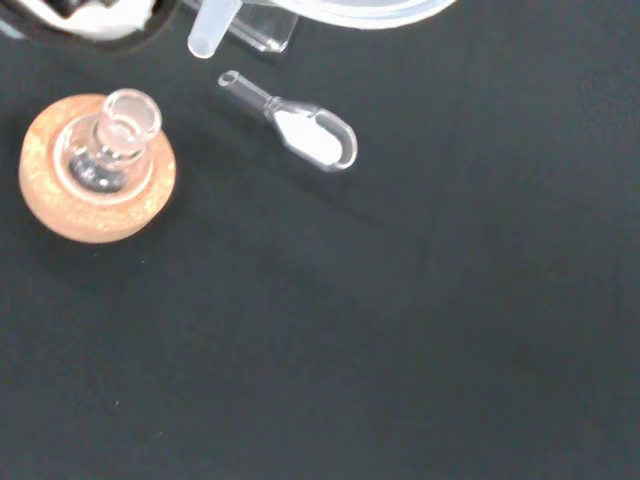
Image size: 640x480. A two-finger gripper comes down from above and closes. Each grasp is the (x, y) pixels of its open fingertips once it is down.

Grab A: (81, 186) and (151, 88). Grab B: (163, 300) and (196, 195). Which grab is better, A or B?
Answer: A

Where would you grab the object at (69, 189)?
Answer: [[77, 90], [178, 152]]

